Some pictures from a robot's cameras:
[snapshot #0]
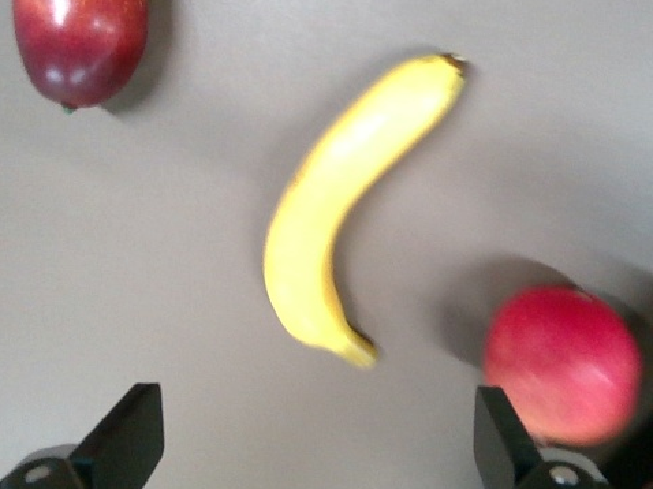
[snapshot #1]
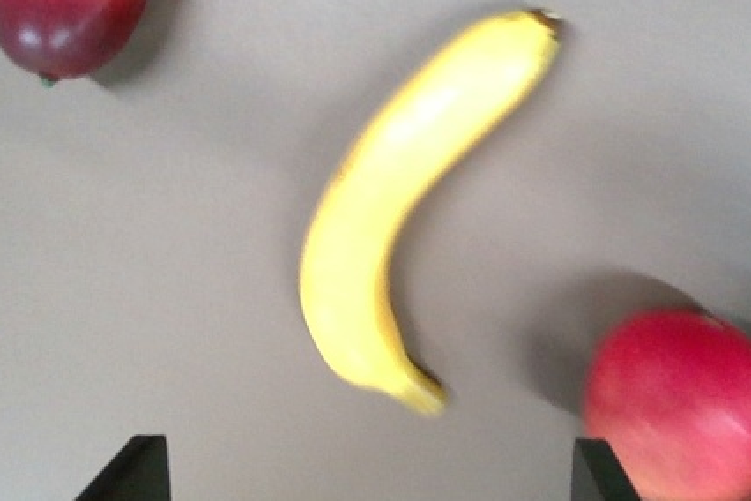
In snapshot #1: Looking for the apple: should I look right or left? Right.
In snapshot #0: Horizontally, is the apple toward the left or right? Right.
